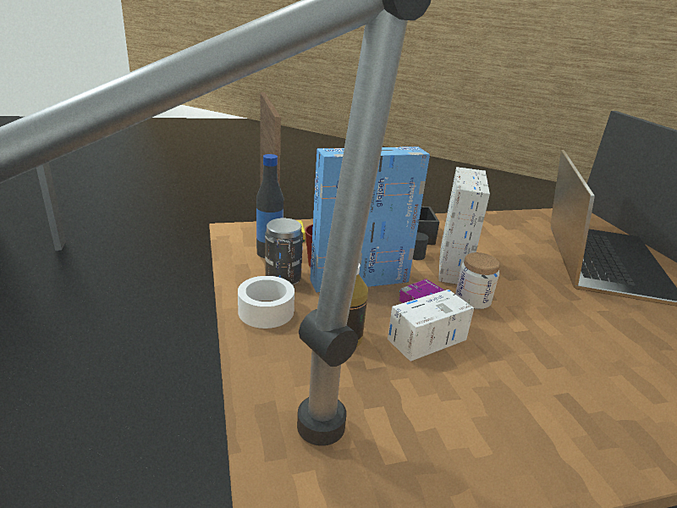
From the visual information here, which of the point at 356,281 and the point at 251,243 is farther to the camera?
the point at 251,243

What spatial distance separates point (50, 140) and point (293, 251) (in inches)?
23.37

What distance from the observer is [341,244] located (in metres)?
0.548

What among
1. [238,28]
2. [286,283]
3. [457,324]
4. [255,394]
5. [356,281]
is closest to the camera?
[238,28]

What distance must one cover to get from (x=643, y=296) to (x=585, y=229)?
20.9 cm

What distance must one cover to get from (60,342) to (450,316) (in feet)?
5.573

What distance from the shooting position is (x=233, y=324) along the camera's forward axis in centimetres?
89.4

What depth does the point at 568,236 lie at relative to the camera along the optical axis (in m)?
1.170

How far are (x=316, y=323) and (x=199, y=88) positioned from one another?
0.996ft

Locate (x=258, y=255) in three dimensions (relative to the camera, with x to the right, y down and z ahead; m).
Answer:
(-0.183, 0.003, 1.124)

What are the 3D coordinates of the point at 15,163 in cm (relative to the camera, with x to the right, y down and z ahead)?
(-27.0, -7.5, 40.9)

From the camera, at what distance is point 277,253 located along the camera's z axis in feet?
3.189

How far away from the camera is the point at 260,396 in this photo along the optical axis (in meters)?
0.744

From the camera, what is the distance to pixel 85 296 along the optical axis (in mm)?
2204

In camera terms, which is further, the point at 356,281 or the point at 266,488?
the point at 356,281

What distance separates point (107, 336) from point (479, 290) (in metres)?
1.599

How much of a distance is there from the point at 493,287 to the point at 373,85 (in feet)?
2.010

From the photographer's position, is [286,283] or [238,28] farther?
[286,283]

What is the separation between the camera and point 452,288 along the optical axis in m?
1.061

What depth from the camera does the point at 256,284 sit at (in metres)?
0.943

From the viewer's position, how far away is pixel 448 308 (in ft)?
2.822

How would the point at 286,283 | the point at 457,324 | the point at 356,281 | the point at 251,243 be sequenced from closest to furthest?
the point at 356,281, the point at 457,324, the point at 286,283, the point at 251,243

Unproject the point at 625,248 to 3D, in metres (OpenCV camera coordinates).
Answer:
(0.748, -0.014, 1.275)
